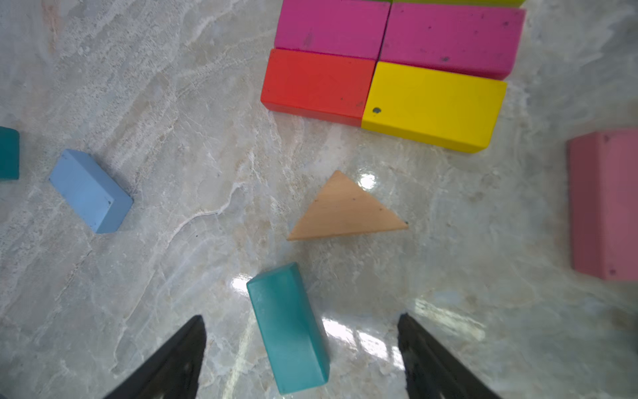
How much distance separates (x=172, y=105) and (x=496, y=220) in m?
0.216

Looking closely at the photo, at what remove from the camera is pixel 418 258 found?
126 mm

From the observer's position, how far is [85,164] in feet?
0.541

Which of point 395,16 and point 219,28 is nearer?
point 395,16

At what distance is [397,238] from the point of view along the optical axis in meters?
0.128

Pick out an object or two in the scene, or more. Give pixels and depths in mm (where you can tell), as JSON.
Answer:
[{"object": "tan wedge", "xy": [344, 210]}, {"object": "teal block", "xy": [288, 329], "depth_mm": 126}]

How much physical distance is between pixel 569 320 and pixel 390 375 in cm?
9.2

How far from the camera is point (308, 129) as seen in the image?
5.57 inches

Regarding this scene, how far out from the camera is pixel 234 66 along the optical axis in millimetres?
153

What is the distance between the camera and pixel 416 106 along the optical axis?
0.114 m

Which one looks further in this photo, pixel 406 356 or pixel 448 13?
pixel 448 13

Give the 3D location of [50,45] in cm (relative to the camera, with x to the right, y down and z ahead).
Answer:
(-22.0, -12.4, 19.2)

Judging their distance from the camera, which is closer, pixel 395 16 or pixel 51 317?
pixel 395 16

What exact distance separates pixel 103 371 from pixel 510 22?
32.9 cm

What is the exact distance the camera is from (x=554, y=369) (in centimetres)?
11.1

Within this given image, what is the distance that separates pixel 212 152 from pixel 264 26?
0.282 feet

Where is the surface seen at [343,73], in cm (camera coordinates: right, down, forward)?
(2.1, -6.5, 12.3)

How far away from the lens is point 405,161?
5.06 inches
